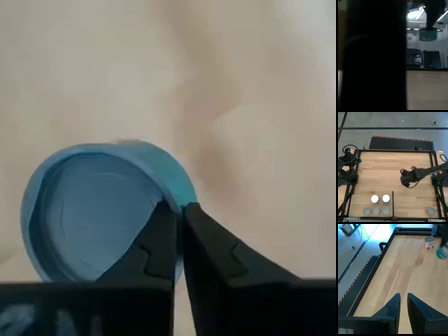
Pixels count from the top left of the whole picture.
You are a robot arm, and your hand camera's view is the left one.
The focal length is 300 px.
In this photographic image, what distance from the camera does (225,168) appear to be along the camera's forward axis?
307mm

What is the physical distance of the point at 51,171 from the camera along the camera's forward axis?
0.375 ft

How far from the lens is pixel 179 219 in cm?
9.3

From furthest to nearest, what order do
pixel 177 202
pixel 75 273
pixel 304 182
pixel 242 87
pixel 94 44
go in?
pixel 304 182
pixel 242 87
pixel 94 44
pixel 75 273
pixel 177 202

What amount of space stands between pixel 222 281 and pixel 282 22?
33.8 cm

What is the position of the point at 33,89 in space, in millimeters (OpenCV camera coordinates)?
(-116, -67, 253)

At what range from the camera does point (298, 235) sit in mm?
332

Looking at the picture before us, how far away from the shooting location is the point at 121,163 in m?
0.112

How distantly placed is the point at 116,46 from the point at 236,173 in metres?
0.170

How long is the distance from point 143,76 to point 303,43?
0.186 m

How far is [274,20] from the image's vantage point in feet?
1.060

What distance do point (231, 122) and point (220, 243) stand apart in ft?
0.817

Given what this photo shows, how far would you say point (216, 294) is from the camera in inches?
2.76

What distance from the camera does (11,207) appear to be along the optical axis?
0.814ft

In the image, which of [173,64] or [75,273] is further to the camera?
[173,64]

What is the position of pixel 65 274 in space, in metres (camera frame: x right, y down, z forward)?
(-0.041, 0.042, 0.119)

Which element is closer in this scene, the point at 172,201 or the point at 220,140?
the point at 172,201
